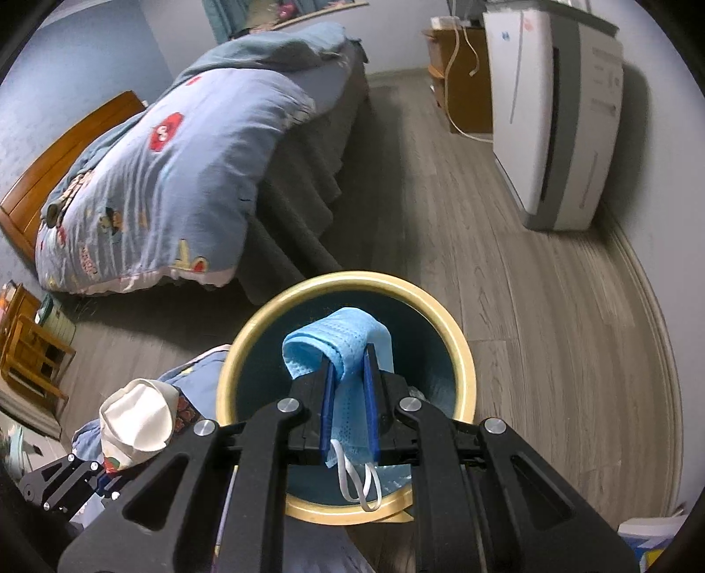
For the blue face mask at column 339, row 339 and the bin at column 462, row 352, whose distance to the camera is larger?
Answer:
the bin
How far does the cup at column 137, row 423 lie from the point of view of this shot (cm)?
Answer:
about 10.9 cm
Depth check: which is nearer the camera, the spot at column 281, row 73 or the spot at column 532, row 324?
Answer:
the spot at column 281, row 73
Can you tell how far the spot at column 236, row 312 is from the camera (cm)?
Answer:
about 68.4 cm
Seen from the camera, which is farther off, the spot at column 314, row 126 or the spot at column 316, row 384?
Answer:
the spot at column 314, row 126
Determine whether the spot at column 361, row 193 is located at a distance greater than 40 cm from the camera. (Y/N)
Answer:
Y
